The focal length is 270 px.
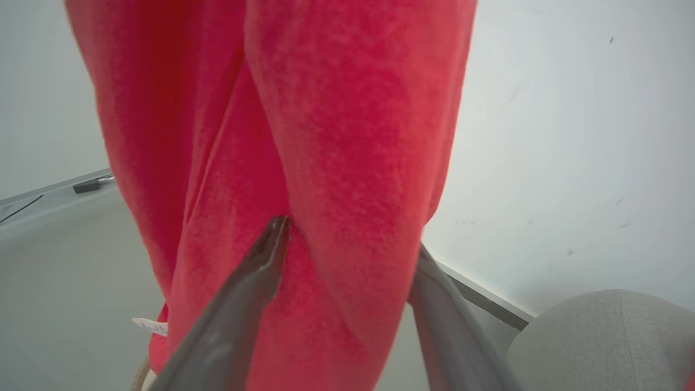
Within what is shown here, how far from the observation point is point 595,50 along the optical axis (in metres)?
0.36

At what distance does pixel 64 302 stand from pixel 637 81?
3.524 ft

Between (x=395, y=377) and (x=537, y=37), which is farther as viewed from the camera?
(x=395, y=377)

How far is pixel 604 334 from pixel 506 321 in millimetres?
289

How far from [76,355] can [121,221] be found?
0.37 m

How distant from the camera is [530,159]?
46.7cm

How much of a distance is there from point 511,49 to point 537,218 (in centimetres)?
29.9

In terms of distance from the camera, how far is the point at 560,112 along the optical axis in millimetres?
415

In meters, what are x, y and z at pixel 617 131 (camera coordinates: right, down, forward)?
(0.401, -0.127, 0.381)

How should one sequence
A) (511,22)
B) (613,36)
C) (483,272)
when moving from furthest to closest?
(483,272)
(511,22)
(613,36)

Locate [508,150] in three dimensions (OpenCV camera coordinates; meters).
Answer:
(0.290, -0.120, 0.482)

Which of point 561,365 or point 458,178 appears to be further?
point 458,178

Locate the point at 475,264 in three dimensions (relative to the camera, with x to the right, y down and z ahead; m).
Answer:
(0.294, 0.112, 0.616)

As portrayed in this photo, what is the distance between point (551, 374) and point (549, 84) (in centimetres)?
43.2

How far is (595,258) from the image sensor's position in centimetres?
46.5

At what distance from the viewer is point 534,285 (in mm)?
552

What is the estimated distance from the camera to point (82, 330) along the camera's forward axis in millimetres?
490

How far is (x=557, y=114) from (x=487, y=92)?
0.12 meters

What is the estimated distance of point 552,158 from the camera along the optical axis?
44.6 centimetres

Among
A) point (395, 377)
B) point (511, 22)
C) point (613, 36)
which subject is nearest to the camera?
point (613, 36)

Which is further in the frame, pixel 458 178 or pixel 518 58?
pixel 458 178

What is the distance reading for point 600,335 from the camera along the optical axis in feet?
1.12

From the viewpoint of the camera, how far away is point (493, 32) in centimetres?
42.5
